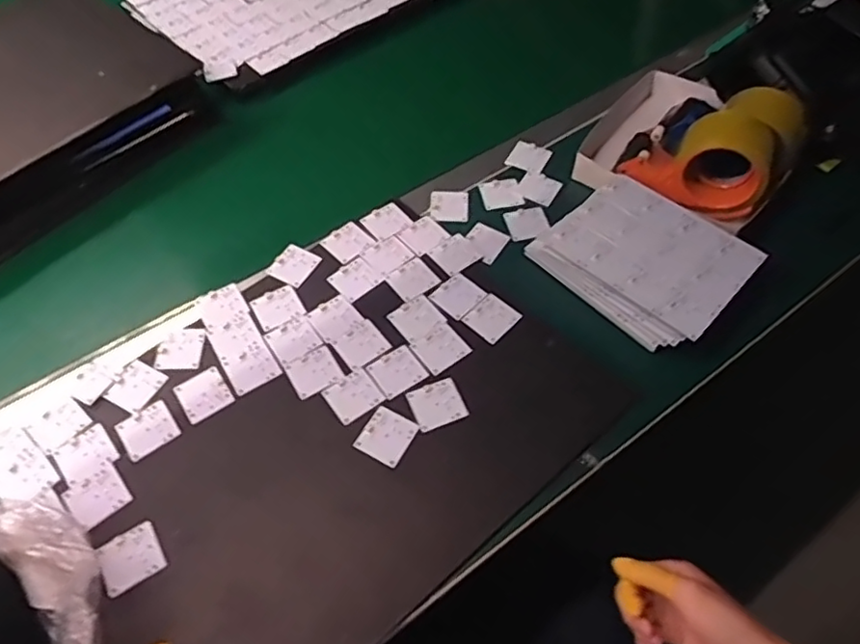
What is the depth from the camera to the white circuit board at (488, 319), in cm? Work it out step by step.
Edges: (476, 333), (506, 304)
Physical span across the view ≈ 4.5 cm
Span in pixels = sqrt((506 - 476)^2 + (333 - 304)^2) = 42 px
Focal length ≈ 620 px
Depth = focal length * physical span / span in pixels = 620 * 4.5 / 42 = 66.4 cm
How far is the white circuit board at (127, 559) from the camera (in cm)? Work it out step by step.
Edges: (102, 575), (159, 543)
Physical span across the view ≈ 5.6 cm
Span in pixels = sqrt((159 - 102)^2 + (575 - 543)^2) = 65 px
Depth = focal length * physical span / span in pixels = 620 * 5.6 / 65 = 53.4 cm
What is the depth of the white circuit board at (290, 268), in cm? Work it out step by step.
Edges: (305, 249), (281, 281)
Physical span across the view ≈ 4.6 cm
Span in pixels = sqrt((305 - 281)^2 + (281 - 249)^2) = 40 px
Depth = focal length * physical span / span in pixels = 620 * 4.6 / 40 = 71.3 cm
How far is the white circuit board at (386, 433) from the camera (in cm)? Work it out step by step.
Edges: (400, 415), (372, 458)
Physical span across the view ≈ 4.9 cm
Span in pixels = sqrt((400 - 372)^2 + (458 - 415)^2) = 51 px
Depth = focal length * physical span / span in pixels = 620 * 4.9 / 51 = 59.6 cm
